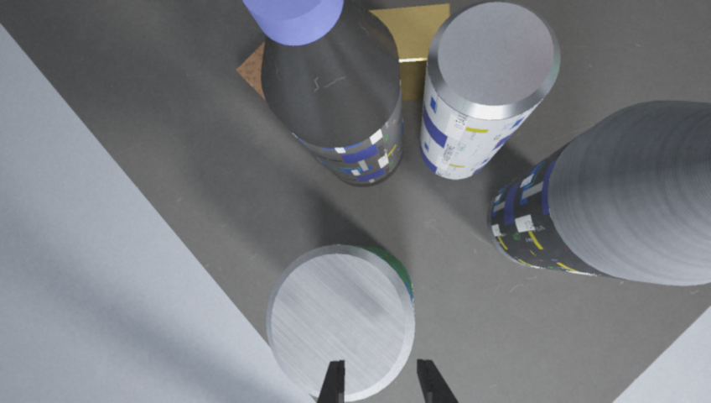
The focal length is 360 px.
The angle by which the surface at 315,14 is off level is 90 deg.
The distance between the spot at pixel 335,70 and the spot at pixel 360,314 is 98 mm.
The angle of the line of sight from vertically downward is 11 deg.
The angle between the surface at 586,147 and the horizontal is 64 deg.
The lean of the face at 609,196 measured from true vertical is 26 deg.
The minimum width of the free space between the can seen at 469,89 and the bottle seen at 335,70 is 12 mm.
